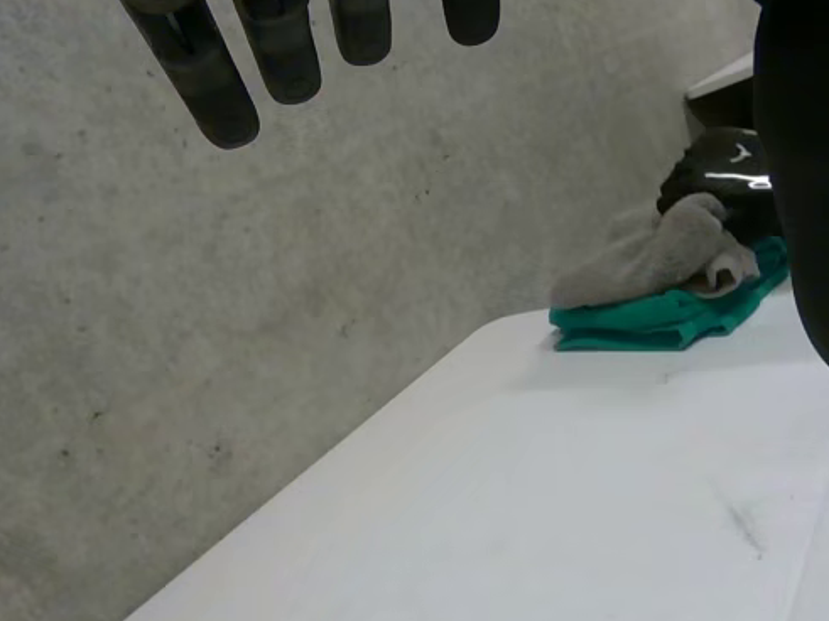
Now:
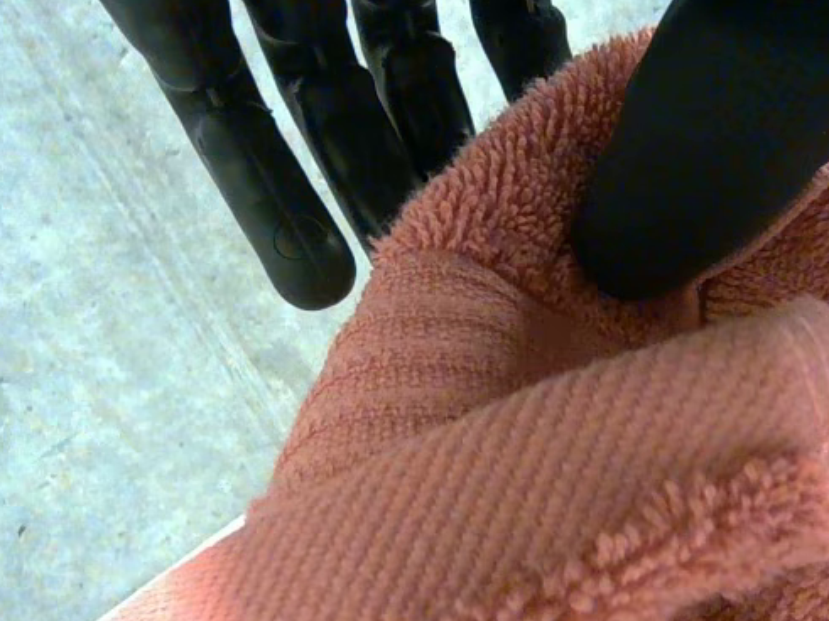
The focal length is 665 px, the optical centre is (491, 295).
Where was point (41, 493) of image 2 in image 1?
out of view
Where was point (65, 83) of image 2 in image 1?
out of view
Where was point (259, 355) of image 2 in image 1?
out of view
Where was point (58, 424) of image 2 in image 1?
out of view
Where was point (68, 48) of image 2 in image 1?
out of view
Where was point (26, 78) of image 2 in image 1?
out of view
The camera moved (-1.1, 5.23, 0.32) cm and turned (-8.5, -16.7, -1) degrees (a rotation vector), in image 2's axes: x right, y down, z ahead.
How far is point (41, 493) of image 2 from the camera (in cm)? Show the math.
Match in image 1: out of view, so can't triangulate
Estimated depth ≈ 53.8 cm
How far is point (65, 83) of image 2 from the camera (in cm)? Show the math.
Match in image 1: out of view, so can't triangulate
Estimated depth ≈ 55.5 cm
